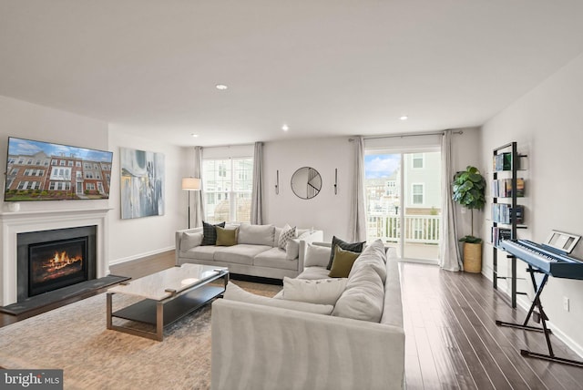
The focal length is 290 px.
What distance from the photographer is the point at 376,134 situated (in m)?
5.84

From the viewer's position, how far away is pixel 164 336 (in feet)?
9.17

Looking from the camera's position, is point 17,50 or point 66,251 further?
point 66,251

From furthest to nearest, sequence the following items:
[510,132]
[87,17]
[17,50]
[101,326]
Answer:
1. [510,132]
2. [101,326]
3. [17,50]
4. [87,17]

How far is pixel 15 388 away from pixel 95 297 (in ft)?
6.53

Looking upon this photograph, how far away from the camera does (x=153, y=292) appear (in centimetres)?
285

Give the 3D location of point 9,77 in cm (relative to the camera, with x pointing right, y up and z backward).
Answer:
(-295, 123, -303)

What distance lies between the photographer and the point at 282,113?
4.34m

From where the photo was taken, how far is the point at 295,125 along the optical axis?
508 cm

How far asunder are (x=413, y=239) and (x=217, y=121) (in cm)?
444

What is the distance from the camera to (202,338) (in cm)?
276

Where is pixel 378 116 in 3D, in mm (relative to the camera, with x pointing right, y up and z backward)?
(1347, 1220, -4480)

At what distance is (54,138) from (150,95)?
1.87 meters

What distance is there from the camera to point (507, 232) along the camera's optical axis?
373 centimetres

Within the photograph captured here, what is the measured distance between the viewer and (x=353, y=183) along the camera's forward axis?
5.98 meters

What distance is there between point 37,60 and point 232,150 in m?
4.60

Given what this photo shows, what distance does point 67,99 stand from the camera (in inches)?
147

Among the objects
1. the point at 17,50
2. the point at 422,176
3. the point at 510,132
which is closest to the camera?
the point at 17,50

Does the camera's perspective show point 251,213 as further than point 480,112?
Yes

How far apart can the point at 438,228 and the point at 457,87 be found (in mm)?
3281

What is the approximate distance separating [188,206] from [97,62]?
5.11 m

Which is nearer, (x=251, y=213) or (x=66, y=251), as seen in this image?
(x=66, y=251)

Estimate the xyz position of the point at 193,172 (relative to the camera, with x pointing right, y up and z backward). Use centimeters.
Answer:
(-253, 58, -748)
